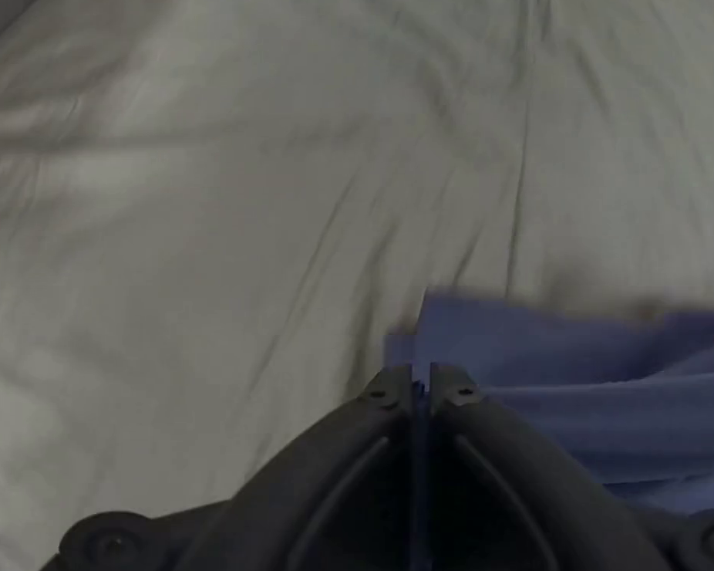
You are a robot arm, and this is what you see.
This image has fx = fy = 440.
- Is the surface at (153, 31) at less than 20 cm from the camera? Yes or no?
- no
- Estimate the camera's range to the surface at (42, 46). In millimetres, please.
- 316 mm
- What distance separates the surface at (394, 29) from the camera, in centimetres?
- 32.5 cm
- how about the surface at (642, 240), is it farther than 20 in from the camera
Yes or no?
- no
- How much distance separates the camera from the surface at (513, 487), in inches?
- 2.7 in
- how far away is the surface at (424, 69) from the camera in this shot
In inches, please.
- 12.1 in
